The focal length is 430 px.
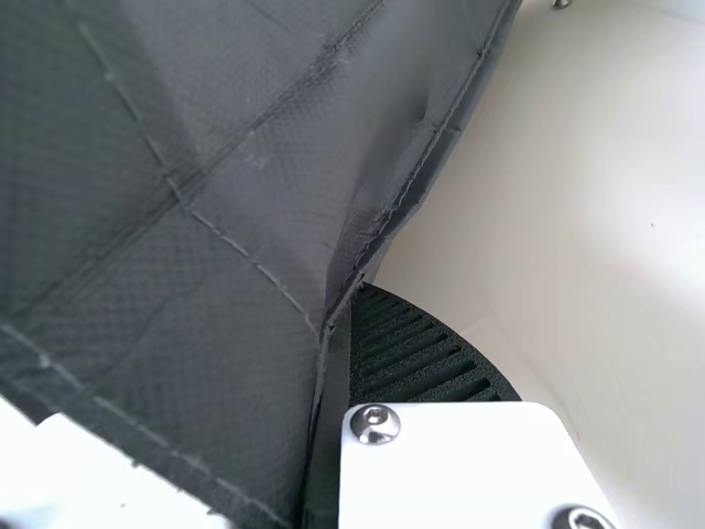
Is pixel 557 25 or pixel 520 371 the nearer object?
pixel 520 371

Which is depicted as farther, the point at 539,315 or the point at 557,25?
the point at 557,25

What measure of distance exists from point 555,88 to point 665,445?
21.4cm

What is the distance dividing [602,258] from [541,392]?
0.231 feet

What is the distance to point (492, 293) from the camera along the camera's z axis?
214mm

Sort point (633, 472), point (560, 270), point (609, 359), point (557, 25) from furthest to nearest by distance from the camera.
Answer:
point (557, 25) → point (560, 270) → point (609, 359) → point (633, 472)

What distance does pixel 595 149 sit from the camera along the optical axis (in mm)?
235

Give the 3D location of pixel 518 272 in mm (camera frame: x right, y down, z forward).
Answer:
(82, 4, 214)

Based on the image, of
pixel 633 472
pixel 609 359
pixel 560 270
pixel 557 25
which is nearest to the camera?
pixel 633 472

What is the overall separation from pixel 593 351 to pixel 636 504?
5.7 cm

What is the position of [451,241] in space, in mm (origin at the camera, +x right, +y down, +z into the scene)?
(55, -12, 243)

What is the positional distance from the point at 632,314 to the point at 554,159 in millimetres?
102

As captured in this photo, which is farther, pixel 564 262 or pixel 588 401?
pixel 564 262

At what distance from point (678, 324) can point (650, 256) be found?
1.34 inches

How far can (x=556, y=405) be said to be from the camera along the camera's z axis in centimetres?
17.5

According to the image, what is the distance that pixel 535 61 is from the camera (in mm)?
295

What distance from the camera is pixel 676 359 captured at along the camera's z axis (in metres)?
0.165

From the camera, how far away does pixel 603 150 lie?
23.2 centimetres

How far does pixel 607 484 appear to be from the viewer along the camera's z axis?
0.154 meters

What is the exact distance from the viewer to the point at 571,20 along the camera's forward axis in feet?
0.993

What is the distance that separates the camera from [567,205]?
8.77 inches

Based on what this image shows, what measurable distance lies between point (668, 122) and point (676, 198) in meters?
0.052

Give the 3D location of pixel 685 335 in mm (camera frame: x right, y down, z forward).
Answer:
(131, 28, 168)
